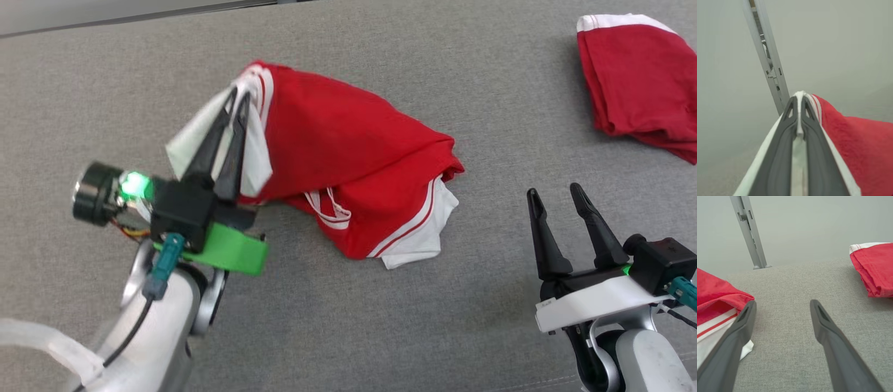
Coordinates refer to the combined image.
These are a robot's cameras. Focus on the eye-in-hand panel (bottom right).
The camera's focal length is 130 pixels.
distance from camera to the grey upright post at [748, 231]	61.2 centimeters
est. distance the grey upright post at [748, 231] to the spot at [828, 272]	47.7 centimeters
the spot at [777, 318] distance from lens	22.9 centimeters
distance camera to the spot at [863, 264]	25.5 centimeters
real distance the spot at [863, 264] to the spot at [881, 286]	7.4 centimeters
